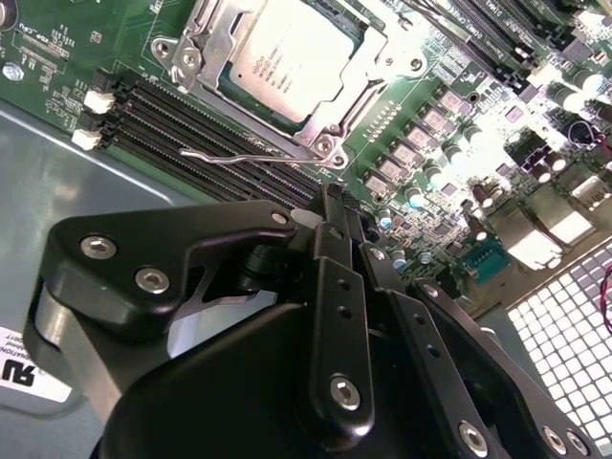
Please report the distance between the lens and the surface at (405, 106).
The camera is 17.5 cm from the surface at (405, 106).
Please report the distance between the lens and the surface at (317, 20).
The camera is 14.8 cm from the surface at (317, 20).
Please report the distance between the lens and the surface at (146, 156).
The camera is 18.8 cm from the surface at (146, 156).
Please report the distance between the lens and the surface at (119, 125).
The camera is 17.5 cm from the surface at (119, 125).
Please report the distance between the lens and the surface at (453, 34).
The camera is 15.5 cm from the surface at (453, 34).
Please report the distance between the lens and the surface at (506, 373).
The camera is 9.3 cm from the surface at (506, 373).
